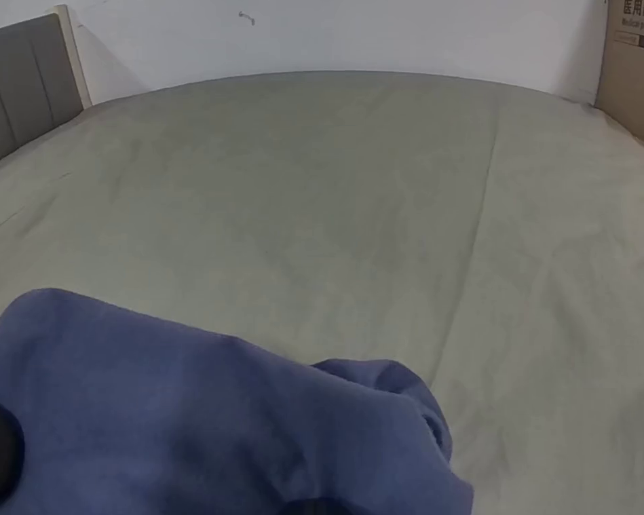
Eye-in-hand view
Q1. Let me know the depth of point (65, 84). Answer in a sentence.
A1. From the lens, point (65, 84) is about 989 mm away.

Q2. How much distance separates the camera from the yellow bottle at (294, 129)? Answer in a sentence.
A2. No yellow bottle in view, so I can't say.

Q3. From this vantage point, how far off is the shirt at (153, 423)? Answer in a sentence.
A3. Along the camera's viewing axis, the shirt at (153, 423) is 102 mm out.

